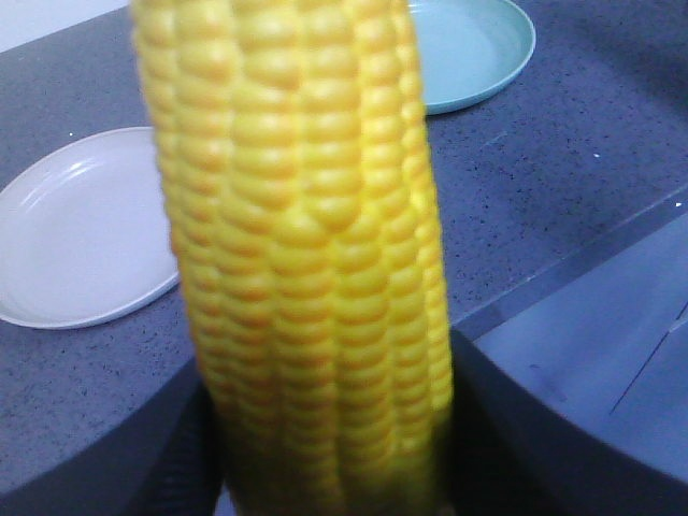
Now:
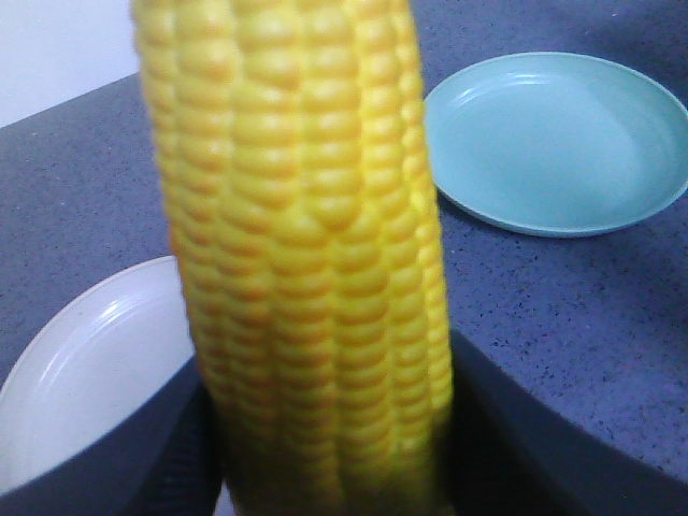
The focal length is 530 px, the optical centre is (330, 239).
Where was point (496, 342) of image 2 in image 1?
hidden
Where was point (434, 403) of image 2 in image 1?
moved
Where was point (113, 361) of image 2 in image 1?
[70, 205]
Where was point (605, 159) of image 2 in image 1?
[467, 63]
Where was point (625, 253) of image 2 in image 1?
[466, 126]
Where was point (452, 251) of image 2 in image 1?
hidden
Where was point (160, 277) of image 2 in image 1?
[109, 147]
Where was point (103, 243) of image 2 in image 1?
[69, 132]
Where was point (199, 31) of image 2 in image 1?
moved
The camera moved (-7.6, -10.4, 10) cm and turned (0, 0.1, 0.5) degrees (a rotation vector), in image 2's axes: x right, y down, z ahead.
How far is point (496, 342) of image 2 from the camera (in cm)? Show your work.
Same point in image 1: hidden, so can't triangulate
Estimated depth ≈ 31.6 cm
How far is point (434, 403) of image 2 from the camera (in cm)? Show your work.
Same point in image 1: it moved, so can't triangulate
Estimated depth ≈ 8.9 cm
